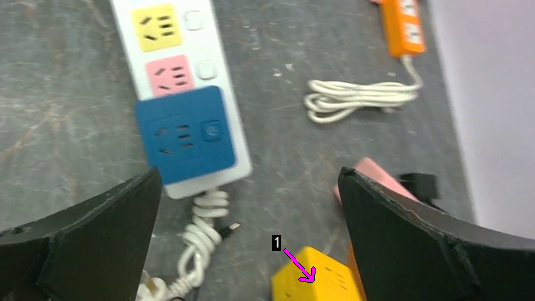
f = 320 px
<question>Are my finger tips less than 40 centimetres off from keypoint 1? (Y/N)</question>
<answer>Y</answer>
